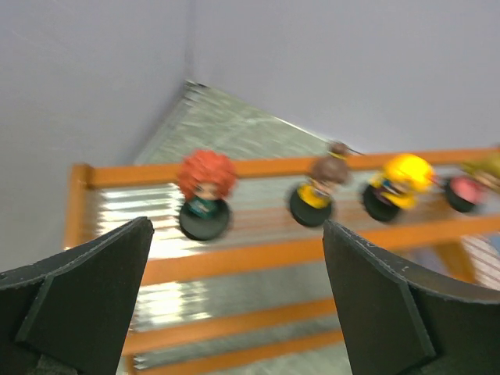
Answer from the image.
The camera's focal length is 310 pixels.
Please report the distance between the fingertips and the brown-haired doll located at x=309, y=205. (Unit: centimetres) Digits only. 14.5
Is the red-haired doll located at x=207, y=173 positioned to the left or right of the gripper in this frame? left
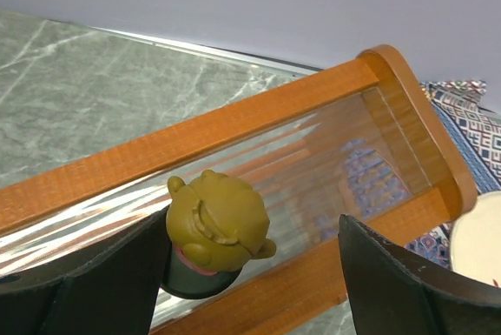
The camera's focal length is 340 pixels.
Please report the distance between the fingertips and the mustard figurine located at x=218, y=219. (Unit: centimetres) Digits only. 2.9
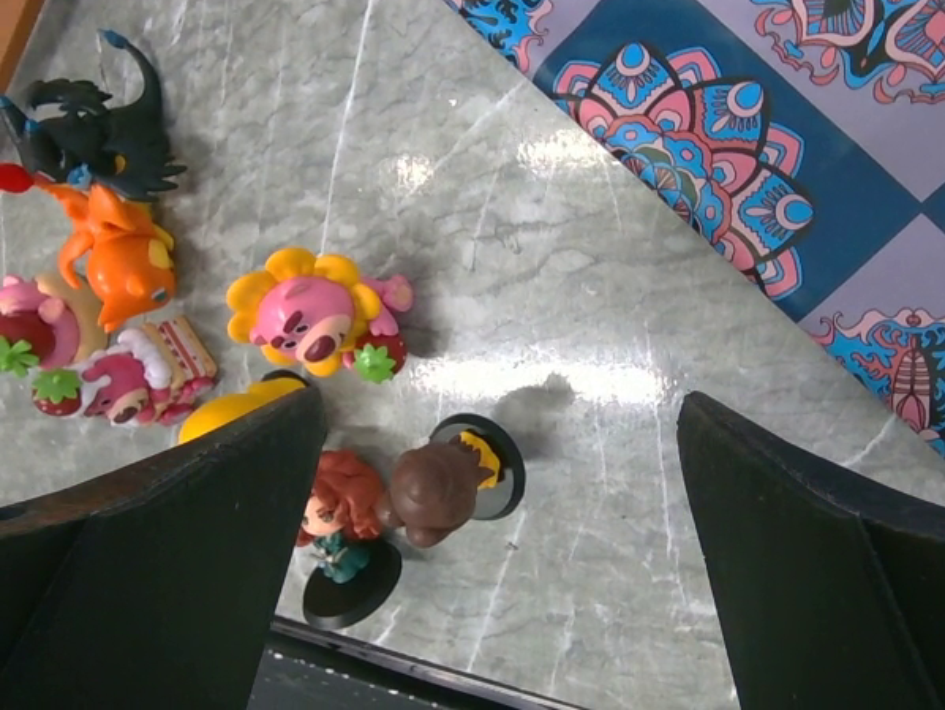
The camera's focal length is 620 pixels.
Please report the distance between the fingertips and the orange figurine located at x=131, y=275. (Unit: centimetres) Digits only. 23.2
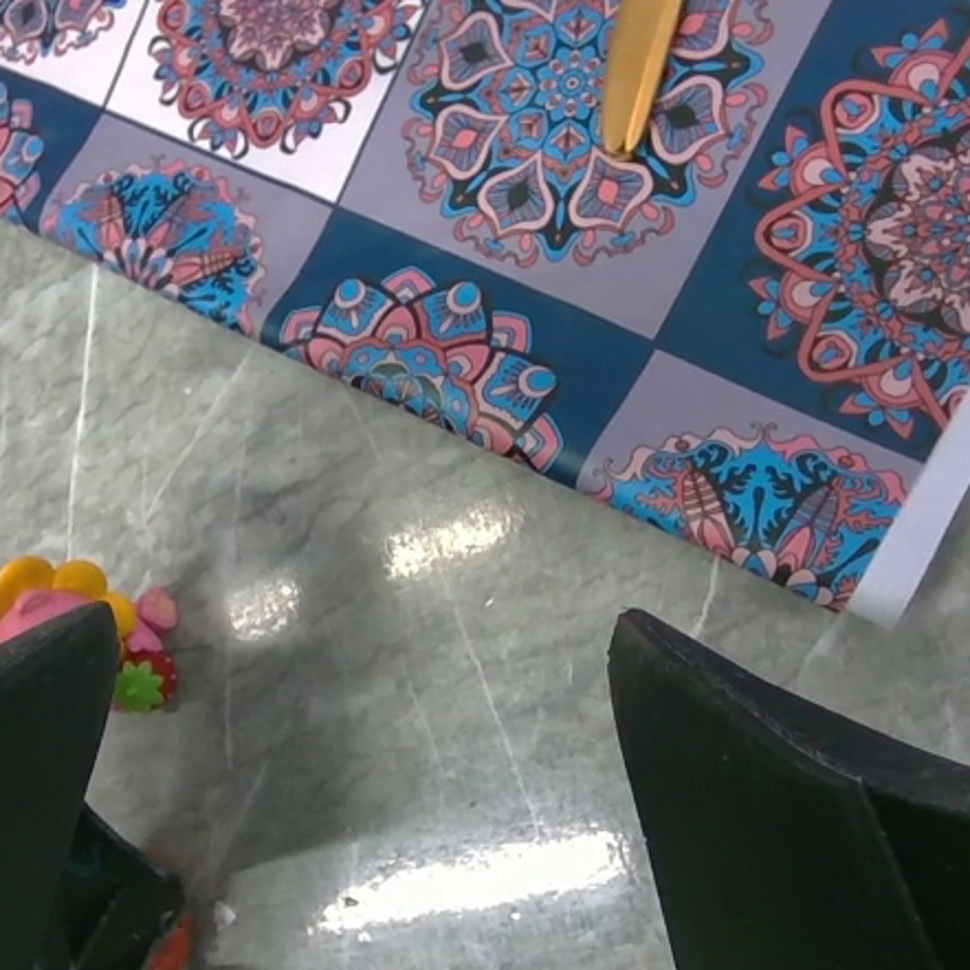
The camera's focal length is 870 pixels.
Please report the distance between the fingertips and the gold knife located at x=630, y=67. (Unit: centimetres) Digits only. 19.1
